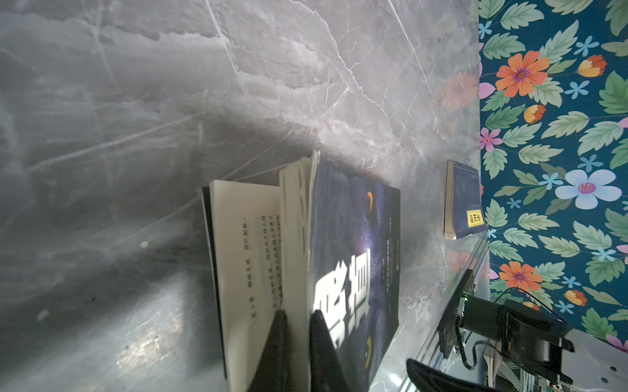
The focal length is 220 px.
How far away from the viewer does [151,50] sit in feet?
0.346

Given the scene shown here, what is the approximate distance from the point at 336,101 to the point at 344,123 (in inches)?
0.78

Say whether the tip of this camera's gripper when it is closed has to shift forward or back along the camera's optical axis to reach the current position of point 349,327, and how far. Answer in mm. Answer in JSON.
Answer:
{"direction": "forward", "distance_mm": 42}

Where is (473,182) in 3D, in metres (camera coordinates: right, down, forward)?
(0.376, -0.032, 0.476)

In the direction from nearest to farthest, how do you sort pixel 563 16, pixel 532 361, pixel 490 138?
pixel 532 361 → pixel 563 16 → pixel 490 138

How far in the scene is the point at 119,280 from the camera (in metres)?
0.101

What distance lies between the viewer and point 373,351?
17.8 cm

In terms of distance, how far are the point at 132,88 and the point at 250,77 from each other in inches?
2.51

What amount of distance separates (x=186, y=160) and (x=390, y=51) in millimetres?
251

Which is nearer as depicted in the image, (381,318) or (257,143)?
(257,143)

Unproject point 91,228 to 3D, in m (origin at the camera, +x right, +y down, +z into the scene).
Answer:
(-0.091, 0.012, 0.095)

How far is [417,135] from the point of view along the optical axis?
305 mm

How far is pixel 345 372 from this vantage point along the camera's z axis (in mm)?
133

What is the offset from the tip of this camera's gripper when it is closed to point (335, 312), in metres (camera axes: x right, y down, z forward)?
(0.019, 0.006, 0.024)

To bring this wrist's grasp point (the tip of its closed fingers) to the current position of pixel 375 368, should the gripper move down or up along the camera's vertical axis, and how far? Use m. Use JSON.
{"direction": "down", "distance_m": 0.082}

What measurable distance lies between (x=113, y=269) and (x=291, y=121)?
13.0cm

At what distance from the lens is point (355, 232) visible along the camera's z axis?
0.470 ft

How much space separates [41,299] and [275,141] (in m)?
0.131

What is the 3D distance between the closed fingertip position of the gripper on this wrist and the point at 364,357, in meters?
0.102

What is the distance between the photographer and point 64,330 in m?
0.091

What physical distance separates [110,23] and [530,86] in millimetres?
751

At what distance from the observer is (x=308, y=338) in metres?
0.081

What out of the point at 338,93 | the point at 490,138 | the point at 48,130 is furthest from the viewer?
the point at 490,138

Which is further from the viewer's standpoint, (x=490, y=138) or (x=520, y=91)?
(x=490, y=138)

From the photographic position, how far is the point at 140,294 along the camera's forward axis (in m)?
0.107

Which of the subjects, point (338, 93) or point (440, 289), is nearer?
point (338, 93)

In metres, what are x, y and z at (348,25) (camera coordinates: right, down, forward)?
(0.043, -0.148, 0.200)
